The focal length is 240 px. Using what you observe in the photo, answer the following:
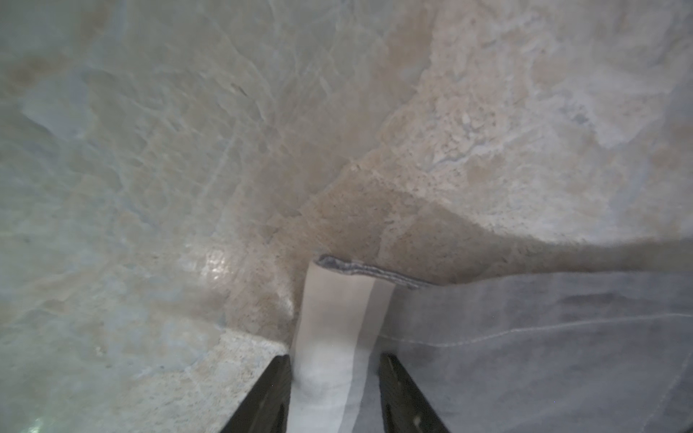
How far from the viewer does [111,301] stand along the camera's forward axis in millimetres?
85

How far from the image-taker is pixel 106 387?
0.097 metres

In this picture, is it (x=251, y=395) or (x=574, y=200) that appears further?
(x=574, y=200)

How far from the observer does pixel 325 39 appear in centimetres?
6.7

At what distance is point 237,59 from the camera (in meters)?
0.065

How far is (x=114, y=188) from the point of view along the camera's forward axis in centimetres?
7.2

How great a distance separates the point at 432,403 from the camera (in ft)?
0.349

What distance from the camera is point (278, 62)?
0.067m

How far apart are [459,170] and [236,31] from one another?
0.078m

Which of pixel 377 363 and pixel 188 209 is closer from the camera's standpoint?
pixel 188 209

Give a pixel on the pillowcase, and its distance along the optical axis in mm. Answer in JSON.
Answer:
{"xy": [526, 356], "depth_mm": 103}

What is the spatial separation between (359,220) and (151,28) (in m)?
0.075

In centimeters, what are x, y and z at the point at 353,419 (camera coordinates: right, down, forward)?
(0.6, 8.1, 10.6)

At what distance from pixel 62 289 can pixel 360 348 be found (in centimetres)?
10.5

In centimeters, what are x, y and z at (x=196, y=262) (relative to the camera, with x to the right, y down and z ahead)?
(-5.0, 1.3, 8.4)

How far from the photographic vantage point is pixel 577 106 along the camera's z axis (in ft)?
0.272

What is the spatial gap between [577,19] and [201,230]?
13.2cm
